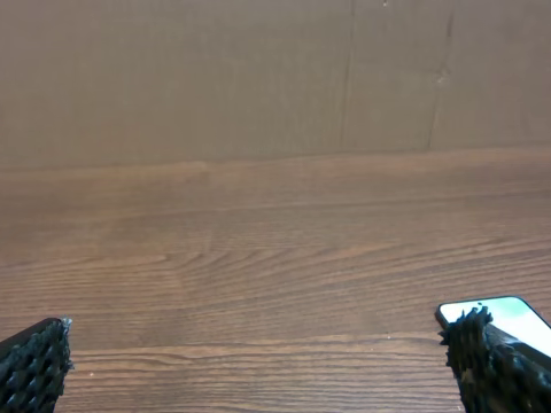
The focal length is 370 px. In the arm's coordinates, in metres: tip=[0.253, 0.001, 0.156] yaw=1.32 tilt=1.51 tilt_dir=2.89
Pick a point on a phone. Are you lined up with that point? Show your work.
Phone: at (506, 321)
Spot straight below the gripper: below the picture
Error right in the picture ~ 0.200 m
Error up in the picture ~ 0.142 m
Picture right, in the arm's axes = (cos(yaw), sin(yaw)) = (cos(1.32), sin(1.32)) = (0.248, 0.969)
Picture up, in the arm's axes = (-sin(yaw), cos(yaw)) = (-0.969, 0.248)
Move = error right * picture right + error up * picture up = 0.200 * (0.248, 0.969) + 0.142 * (-0.969, 0.248) = (-0.088, 0.229) m
Target = tip + move = (0.253, 0.001) + (-0.088, 0.229) = (0.165, 0.230) m
Length of the move = sqrt((-0.088)**2 + 0.229**2) = 0.245 m
Lined up (within 0.02 m)? 0.245 >= 0.02, so no
